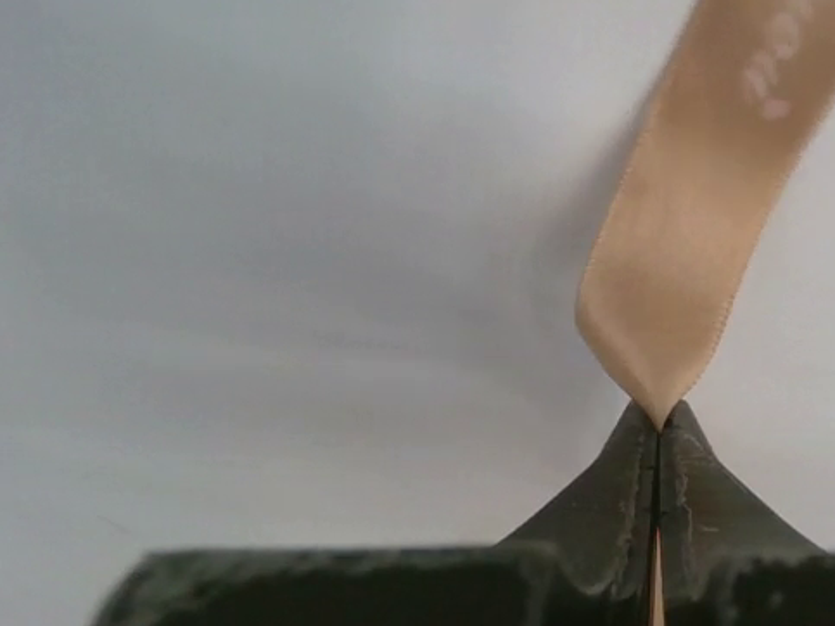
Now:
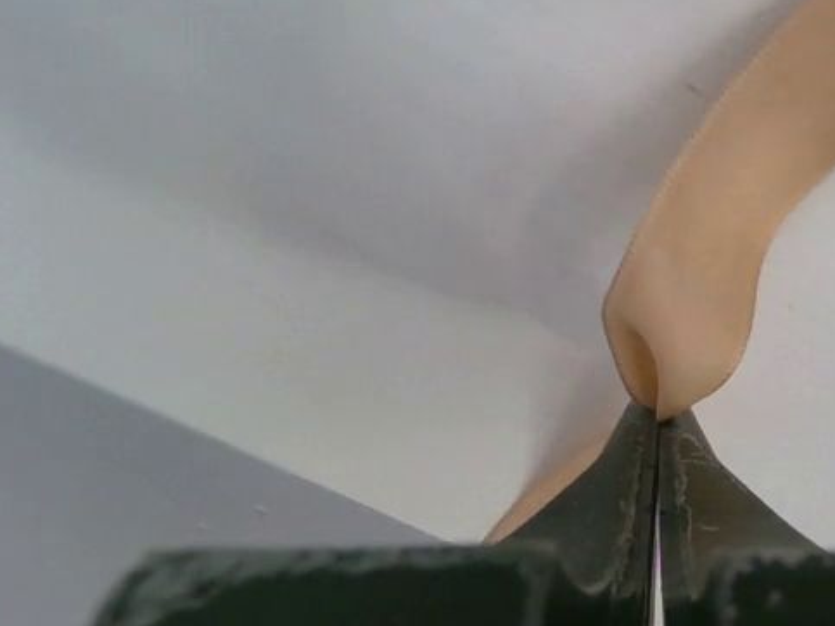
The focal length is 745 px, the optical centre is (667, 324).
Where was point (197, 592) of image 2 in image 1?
on the gripper
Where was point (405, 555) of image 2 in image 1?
on the gripper
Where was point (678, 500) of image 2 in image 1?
on the gripper
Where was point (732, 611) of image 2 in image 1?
on the gripper
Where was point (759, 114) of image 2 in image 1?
hidden
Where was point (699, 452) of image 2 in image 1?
on the gripper
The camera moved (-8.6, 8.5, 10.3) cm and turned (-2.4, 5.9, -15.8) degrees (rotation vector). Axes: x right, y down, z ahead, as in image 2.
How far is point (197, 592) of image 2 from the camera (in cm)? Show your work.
Match in image 1: it moves with the camera, so can't triangulate
Depth by eye: about 3.2 cm
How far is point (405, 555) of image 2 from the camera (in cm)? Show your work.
Match in image 1: it moves with the camera, so can't triangulate
Depth by eye: about 3.4 cm
